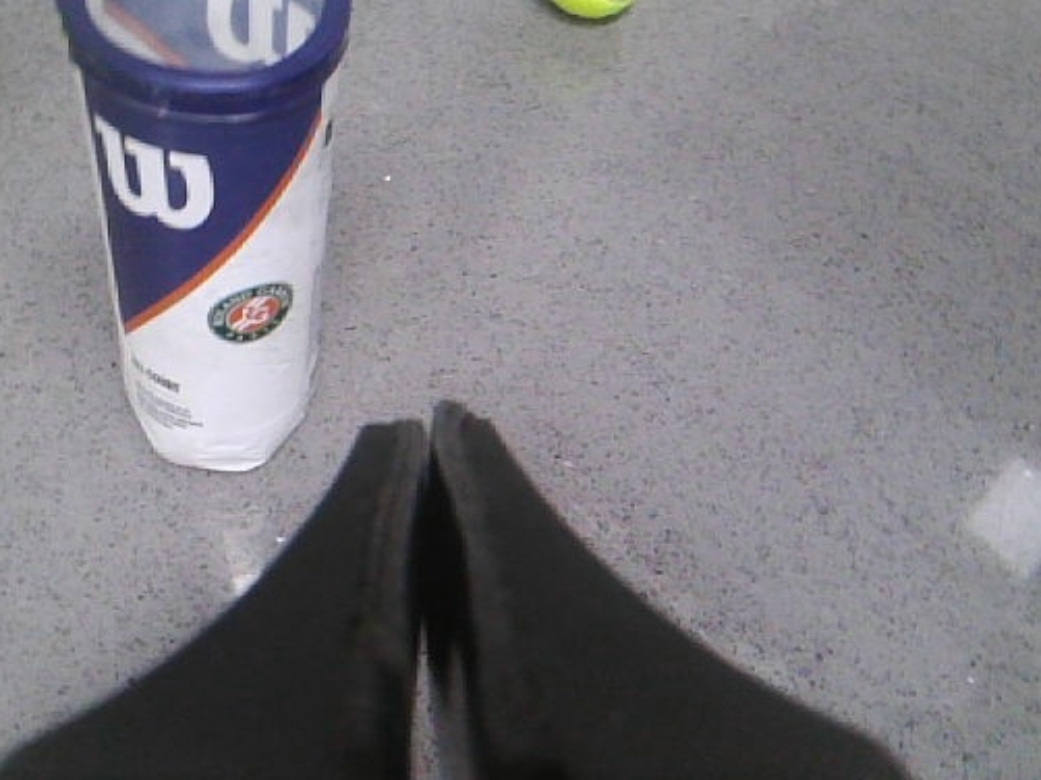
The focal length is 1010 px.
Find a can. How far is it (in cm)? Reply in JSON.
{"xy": [204, 13], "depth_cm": 29.2}
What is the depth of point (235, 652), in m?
0.07
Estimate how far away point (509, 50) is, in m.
0.60
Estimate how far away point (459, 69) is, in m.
0.59
